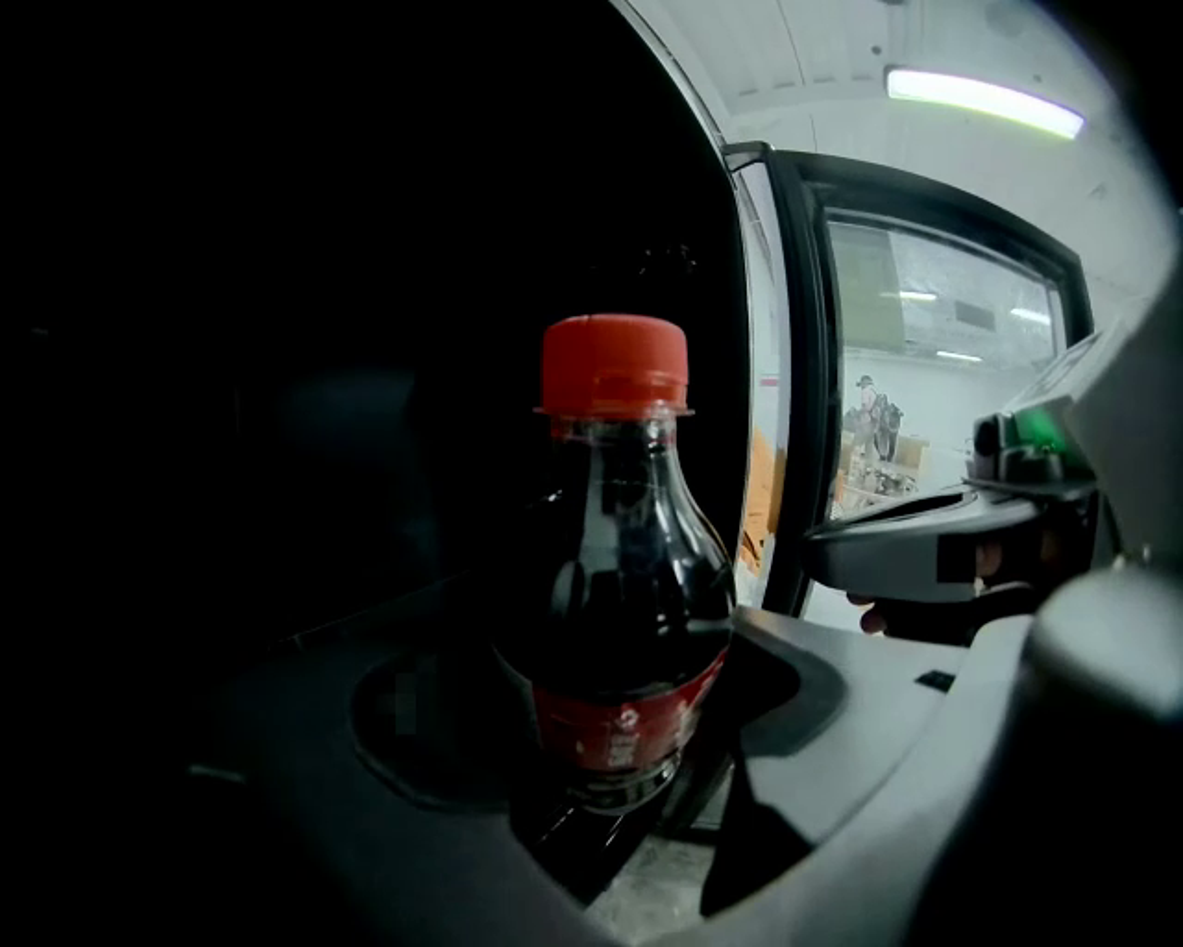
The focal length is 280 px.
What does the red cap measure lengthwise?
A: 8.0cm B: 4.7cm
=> B
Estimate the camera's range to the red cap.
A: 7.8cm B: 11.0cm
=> A
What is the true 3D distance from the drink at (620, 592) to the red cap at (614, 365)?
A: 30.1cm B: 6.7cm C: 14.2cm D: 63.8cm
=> B
